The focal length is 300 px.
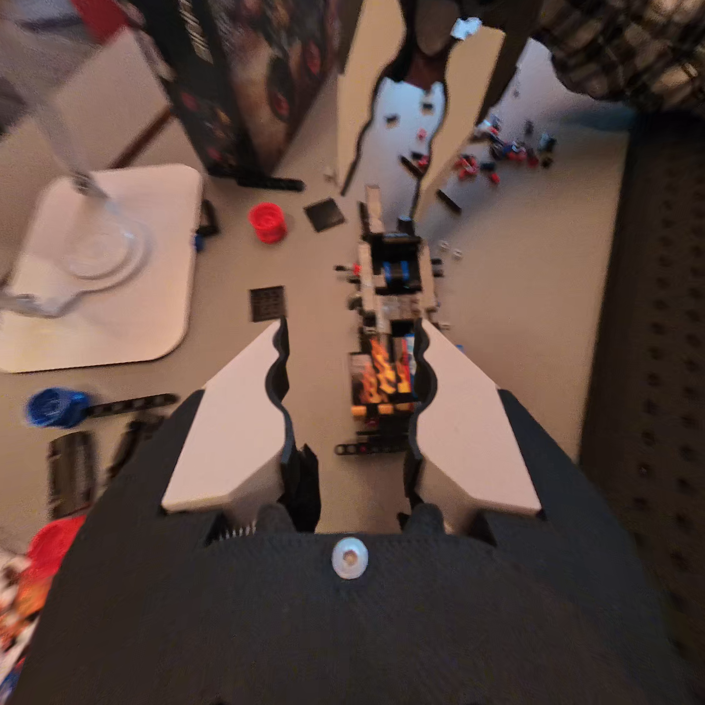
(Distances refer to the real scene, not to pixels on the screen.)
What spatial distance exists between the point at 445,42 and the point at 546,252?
0.598 feet

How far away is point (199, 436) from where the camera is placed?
75 millimetres

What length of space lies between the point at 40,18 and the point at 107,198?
2924mm

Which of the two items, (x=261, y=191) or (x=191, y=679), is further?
(x=261, y=191)

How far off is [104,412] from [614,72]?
507mm

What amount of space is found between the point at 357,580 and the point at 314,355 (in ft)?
0.677

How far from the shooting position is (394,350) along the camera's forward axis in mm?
178

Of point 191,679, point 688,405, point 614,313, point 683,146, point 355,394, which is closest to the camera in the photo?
point 191,679

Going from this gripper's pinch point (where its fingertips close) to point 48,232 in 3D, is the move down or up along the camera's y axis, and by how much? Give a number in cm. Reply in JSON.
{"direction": "up", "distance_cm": 10.4}

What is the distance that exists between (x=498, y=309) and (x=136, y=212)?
367mm

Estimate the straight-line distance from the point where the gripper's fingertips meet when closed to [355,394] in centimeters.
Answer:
5.1

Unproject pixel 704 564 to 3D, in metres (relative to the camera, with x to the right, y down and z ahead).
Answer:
(0.205, 0.123, 0.172)

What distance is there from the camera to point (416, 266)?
20.2 cm

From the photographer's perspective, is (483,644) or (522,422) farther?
(522,422)

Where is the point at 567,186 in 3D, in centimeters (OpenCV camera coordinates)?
(21.9, -16.8, 30.0)

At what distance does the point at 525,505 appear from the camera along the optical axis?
0.060m

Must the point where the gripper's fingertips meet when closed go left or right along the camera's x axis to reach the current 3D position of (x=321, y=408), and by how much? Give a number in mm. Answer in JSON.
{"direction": "left", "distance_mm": 24}

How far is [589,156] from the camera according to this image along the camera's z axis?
0.313m

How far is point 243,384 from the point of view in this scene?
3.64 inches

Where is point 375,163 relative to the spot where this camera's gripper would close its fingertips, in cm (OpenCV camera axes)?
(2.5, -19.0, 16.9)

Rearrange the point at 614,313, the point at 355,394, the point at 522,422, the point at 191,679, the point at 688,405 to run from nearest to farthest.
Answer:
the point at 191,679
the point at 522,422
the point at 355,394
the point at 688,405
the point at 614,313

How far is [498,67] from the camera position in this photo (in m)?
0.165

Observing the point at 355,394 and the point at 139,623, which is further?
the point at 355,394

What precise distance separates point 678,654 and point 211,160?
1.645ft

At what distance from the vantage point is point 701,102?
271mm

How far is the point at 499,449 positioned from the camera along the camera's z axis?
7.2 centimetres

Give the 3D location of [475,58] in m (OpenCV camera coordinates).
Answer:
(0.069, -0.164, 0.165)
